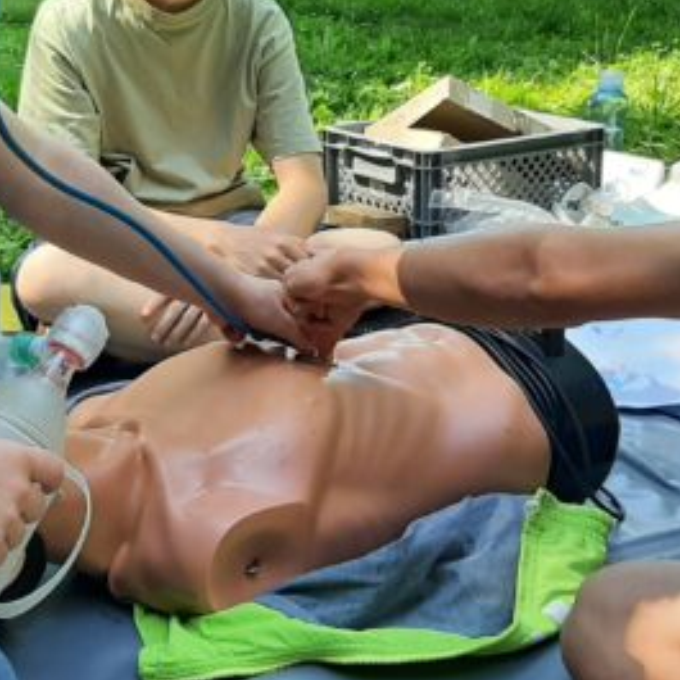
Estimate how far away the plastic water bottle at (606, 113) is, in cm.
490.2
